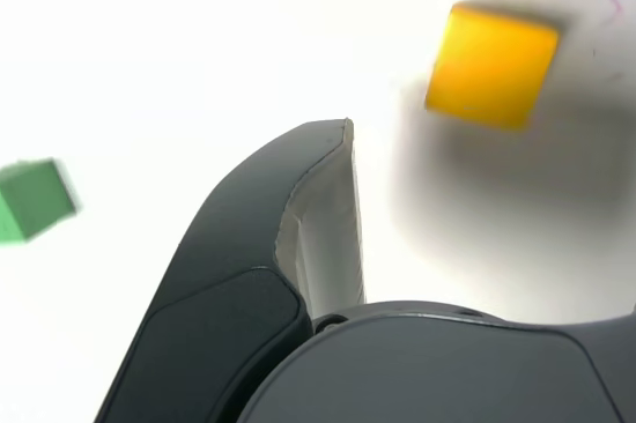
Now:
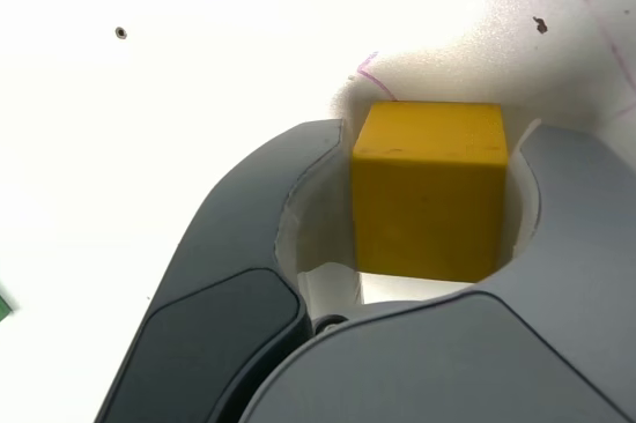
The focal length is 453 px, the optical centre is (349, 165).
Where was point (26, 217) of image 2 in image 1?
[112, 115]
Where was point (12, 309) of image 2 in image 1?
[76, 207]
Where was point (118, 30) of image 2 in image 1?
out of view
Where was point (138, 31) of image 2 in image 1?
out of view
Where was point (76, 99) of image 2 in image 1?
[185, 5]
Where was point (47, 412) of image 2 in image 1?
[82, 324]
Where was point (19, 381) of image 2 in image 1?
[62, 290]
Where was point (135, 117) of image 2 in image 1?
[231, 20]
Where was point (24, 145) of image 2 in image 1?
[129, 45]
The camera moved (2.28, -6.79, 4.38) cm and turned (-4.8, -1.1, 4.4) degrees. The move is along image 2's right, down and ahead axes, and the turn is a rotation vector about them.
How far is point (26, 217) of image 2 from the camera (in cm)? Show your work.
Same point in image 1: (112, 115)
Lens distortion: small
With the camera's turn undone = (112, 115) rotated by (4.8, 1.1, -4.4) degrees = (116, 95)
Shift in y = 95 − 217 = -122 px
Pixels from centre = 95 − 165 = -70 px
Depth = (focal length × move down − pixels from centre × move ahead) / shift = (453 × (-6.79) − (-70) × 4.38) / (-122) = (-3075.87 − (-306.6)) / (-122) = -2769.27 / (-122) = 22.7 cm
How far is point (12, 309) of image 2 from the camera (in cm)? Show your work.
Same point in image 1: (76, 207)
Lens distortion: small
With the camera's turn undone = (76, 207) rotated by (4.8, 1.1, -4.4) degrees = (92, 189)
Shift in y = 189 − 309 = -120 px
Pixels from centre = 189 − 165 = 24 px
Depth = (focal length × move down − pixels from centre × move ahead) / shift = (453 × (-6.79) − 24 × 4.38) / (-120) = (-3075.87 − 105.12) / (-120) = -3180.99 / (-120) = 26.5 cm
